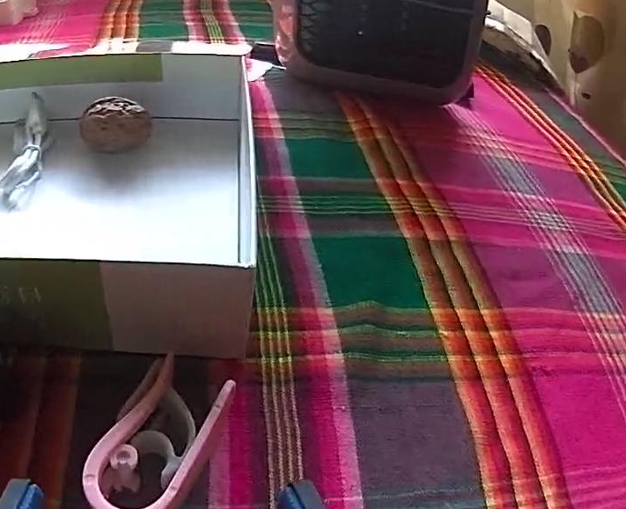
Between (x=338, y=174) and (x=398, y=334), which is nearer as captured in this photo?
(x=398, y=334)

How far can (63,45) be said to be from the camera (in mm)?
333

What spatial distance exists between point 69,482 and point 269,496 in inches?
1.97

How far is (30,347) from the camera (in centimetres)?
14.0

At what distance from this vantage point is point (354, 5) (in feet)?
0.88

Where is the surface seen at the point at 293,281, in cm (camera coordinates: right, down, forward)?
(-0.6, 0.9, 18.1)

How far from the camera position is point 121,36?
0.35m

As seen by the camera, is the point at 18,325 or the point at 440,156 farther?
the point at 440,156

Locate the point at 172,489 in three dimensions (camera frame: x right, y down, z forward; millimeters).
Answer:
(-30, 52, 108)

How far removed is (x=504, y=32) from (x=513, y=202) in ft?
0.76

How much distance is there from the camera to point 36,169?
20.2 centimetres

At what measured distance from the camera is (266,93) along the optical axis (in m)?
0.29

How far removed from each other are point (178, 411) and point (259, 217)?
0.303ft

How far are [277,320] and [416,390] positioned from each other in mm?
47

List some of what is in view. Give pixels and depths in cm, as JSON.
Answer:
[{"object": "plaid cloth", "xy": [556, 312], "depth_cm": 19.6}]

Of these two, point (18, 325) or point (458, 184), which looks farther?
point (458, 184)

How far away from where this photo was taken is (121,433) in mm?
117

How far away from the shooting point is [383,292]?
184 millimetres
